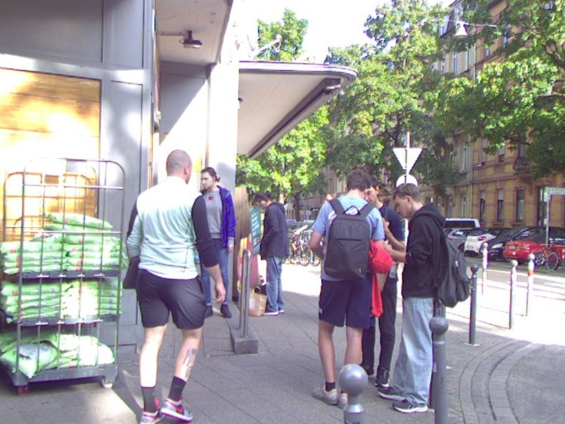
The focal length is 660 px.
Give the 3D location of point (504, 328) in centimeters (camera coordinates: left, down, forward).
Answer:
(-301, 154, 937)

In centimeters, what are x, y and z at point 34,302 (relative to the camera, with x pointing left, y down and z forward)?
(182, 64, 464)

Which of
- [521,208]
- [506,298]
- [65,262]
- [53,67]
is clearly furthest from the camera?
[521,208]

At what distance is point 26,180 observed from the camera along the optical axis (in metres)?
4.53

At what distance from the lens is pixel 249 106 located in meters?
13.2

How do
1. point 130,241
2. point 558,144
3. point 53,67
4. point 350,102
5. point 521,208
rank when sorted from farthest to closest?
point 350,102, point 521,208, point 558,144, point 53,67, point 130,241

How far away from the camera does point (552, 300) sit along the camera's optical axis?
1302 centimetres

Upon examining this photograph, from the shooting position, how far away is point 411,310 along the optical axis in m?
5.23

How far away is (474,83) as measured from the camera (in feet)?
86.1

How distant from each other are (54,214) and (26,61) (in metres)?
1.39

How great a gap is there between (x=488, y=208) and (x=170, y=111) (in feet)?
130

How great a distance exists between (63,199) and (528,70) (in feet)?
71.5

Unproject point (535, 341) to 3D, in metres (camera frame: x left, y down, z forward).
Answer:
(-3.14, 1.56, 8.60)

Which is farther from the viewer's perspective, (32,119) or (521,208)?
(521,208)

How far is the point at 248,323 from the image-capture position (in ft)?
26.1

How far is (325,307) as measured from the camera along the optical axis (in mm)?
5206

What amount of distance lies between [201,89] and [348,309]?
5.34 metres

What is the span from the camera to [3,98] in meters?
5.24

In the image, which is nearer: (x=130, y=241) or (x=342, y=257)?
(x=130, y=241)

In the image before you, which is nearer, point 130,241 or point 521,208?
point 130,241

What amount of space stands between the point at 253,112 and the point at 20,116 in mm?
8995

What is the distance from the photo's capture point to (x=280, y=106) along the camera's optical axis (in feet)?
43.8

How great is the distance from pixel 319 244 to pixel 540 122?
893 inches
